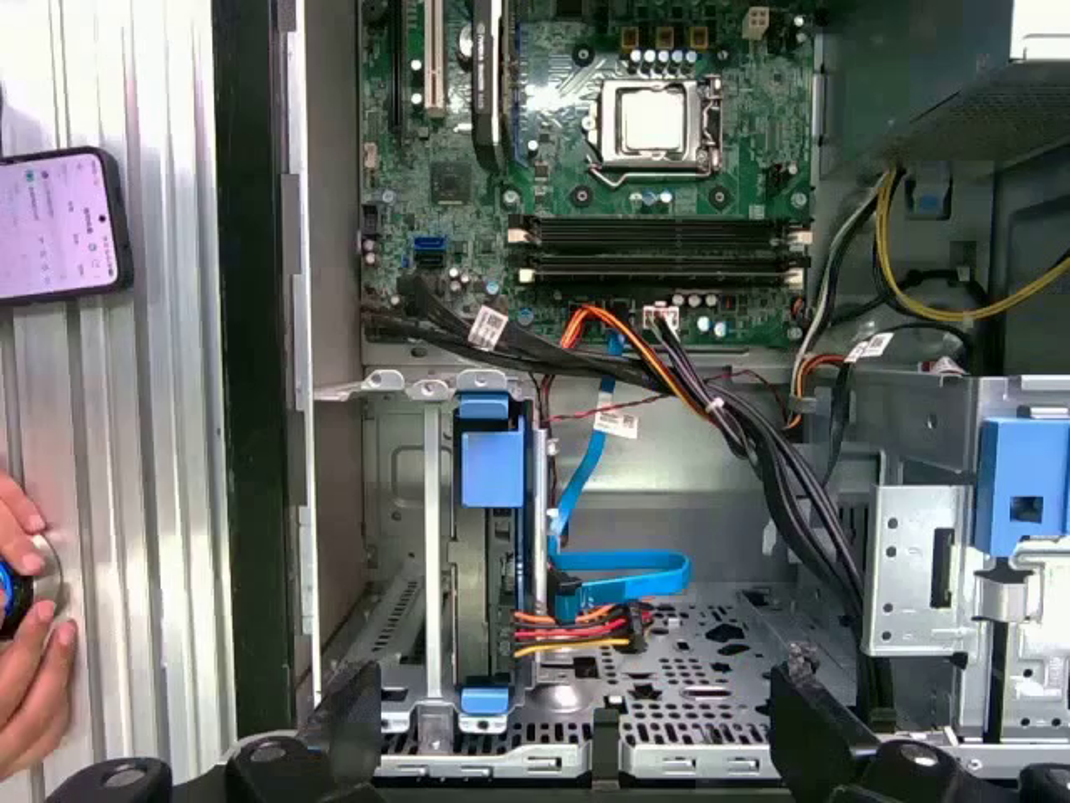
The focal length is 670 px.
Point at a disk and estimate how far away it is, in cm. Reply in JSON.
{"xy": [495, 504], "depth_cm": 22.8}
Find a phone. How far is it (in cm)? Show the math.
Pixel: (59, 225)
Endpoints: (52, 151), (68, 294)
Span in pixels = √((68 - 52)² + (294 - 151)²) = 144 px
Actual span ≈ 7.5 cm
Depth = focal length · actual span / span in pixels = 670 · 7.5 / 144 = 34.9 cm
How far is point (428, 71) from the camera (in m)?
0.320
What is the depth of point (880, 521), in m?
0.224
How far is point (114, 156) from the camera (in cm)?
34.9
